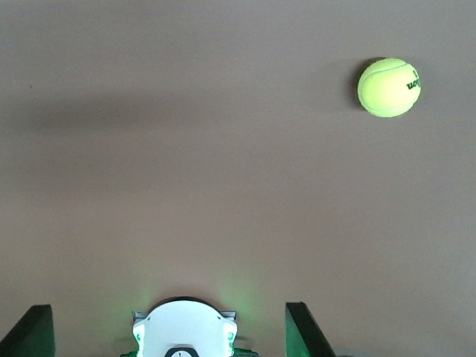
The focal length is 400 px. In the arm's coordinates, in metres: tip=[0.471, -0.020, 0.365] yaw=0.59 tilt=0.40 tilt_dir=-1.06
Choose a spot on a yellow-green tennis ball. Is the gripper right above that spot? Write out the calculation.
Yellow-green tennis ball: pixel (389, 85)
Where the gripper would land: (192, 67)
Offset right in the picture ≈ 0.226 m
Offset up in the picture ≈ -0.009 m
Picture right, in the arm's axes = (cos(yaw), sin(yaw)) = (cos(0.59), sin(0.59)) = (0.831, 0.556)
Picture up, in the arm's axes = (-sin(yaw), cos(yaw)) = (-0.556, 0.831)
Move = offset right * picture right + offset up * picture up = 0.226 * (0.831, 0.556) + (-0.009) * (-0.556, 0.831) = (0.193, 0.118) m
New position = tip + move = (0.471, -0.020) + (0.193, 0.118) = (0.664, 0.098) m
Length of the move = sqrt(0.193^2 + 0.118^2) = 0.226 m
Lined up (within 0.02 m)? 0.226 >= 0.02, so no
